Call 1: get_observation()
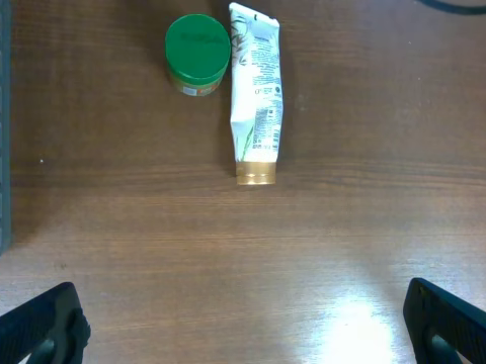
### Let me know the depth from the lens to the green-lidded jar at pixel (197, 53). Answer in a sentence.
The depth of the green-lidded jar at pixel (197, 53) is 33.0 centimetres.

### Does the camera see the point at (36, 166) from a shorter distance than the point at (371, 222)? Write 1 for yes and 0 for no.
1

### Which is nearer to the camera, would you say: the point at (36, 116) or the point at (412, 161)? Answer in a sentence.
Between the point at (36, 116) and the point at (412, 161), the one closer to the camera is the point at (36, 116).

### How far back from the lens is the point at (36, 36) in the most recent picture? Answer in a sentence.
Seen from the camera, the point at (36, 36) in the most recent picture lies at a depth of 38.2 centimetres.

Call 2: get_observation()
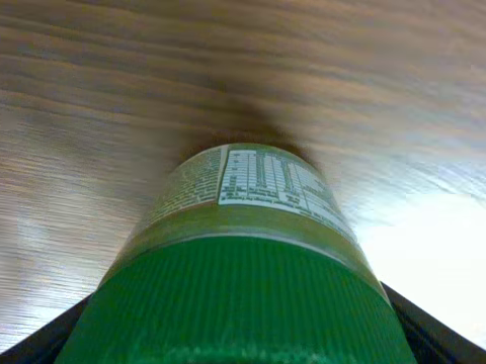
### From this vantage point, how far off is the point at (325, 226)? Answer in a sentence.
The camera sees the point at (325, 226) at a depth of 7.3 centimetres.

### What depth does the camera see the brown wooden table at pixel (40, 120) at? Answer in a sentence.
The distance between the lens and the brown wooden table at pixel (40, 120) is 11.4 centimetres.

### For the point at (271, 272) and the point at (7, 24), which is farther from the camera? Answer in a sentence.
For the point at (271, 272) versus the point at (7, 24), the deeper object is the point at (7, 24).

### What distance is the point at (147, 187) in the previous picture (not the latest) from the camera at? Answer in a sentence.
The distance between the lens and the point at (147, 187) in the previous picture (not the latest) is 40.7 centimetres.

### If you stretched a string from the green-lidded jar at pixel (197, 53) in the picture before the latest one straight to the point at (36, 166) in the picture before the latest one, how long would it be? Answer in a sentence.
The vector from the green-lidded jar at pixel (197, 53) in the picture before the latest one to the point at (36, 166) in the picture before the latest one has a length of 23.5 centimetres.

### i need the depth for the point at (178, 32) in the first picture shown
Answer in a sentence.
From where the picture was taken, the point at (178, 32) in the first picture shown is about 32.6 centimetres away.

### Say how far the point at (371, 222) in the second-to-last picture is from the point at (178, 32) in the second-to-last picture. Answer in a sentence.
Going straight from the point at (371, 222) in the second-to-last picture to the point at (178, 32) in the second-to-last picture covers 34.4 centimetres.

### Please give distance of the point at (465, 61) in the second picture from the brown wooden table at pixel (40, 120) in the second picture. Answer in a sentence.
The actual distance between the point at (465, 61) in the second picture and the brown wooden table at pixel (40, 120) in the second picture is close to 14.1 centimetres.

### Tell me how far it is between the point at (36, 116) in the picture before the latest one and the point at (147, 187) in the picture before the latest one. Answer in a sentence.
Going straight from the point at (36, 116) in the picture before the latest one to the point at (147, 187) in the picture before the latest one covers 15.1 centimetres.

